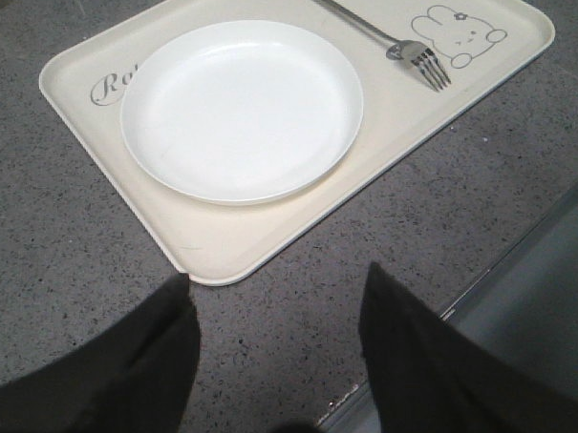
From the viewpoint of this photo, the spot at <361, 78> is 15.2 in away.
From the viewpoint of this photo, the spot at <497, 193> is 12.9 in away.
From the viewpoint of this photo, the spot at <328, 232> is 12.5 in away.
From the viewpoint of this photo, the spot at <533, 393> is 2.8 in away.
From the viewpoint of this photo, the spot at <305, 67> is 15.4 in away.
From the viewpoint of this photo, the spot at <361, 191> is 13.1 in away.
